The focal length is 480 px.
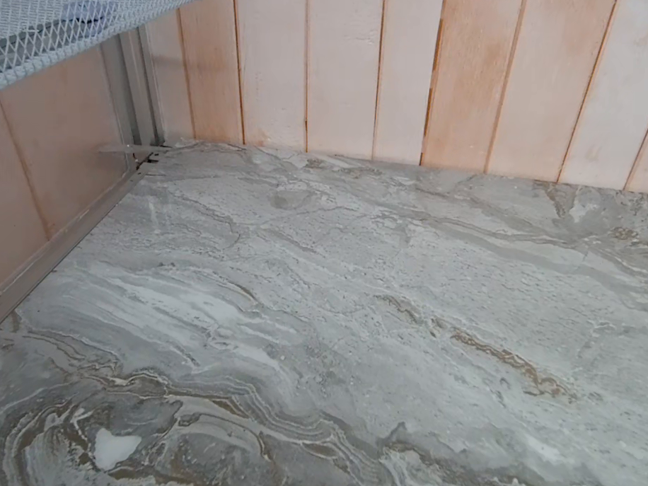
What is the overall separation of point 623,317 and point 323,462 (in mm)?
210

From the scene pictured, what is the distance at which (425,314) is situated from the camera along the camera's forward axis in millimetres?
292

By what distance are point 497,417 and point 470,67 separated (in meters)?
0.308

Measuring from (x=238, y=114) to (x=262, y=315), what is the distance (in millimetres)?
268

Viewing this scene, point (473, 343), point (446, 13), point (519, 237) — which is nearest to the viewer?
point (473, 343)

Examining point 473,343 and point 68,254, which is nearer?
point 473,343

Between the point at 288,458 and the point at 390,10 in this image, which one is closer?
the point at 288,458

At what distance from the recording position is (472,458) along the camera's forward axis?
218 millimetres

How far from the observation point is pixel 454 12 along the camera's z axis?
1.360 feet

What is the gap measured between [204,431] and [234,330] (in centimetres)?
6.3

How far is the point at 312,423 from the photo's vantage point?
0.232 metres

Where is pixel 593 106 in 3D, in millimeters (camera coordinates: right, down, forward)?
(248, -116, 427)

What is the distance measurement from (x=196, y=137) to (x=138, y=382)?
31.8 centimetres

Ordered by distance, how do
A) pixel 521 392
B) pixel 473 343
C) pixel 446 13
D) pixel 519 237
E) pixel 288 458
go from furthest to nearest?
pixel 446 13, pixel 519 237, pixel 473 343, pixel 521 392, pixel 288 458

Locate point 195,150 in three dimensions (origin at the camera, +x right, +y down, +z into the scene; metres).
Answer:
(-0.120, -0.080, 0.458)

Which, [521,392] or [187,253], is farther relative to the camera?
[187,253]

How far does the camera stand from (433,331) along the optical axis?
28.1 cm

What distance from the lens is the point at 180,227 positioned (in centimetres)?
36.0

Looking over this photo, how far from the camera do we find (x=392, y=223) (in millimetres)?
368

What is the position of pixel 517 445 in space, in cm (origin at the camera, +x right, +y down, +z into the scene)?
(9.3, 9.2, 22.2)

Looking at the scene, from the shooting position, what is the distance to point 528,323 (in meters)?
0.286

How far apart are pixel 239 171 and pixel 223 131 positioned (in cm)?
9.6

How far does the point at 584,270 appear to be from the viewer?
0.328 m
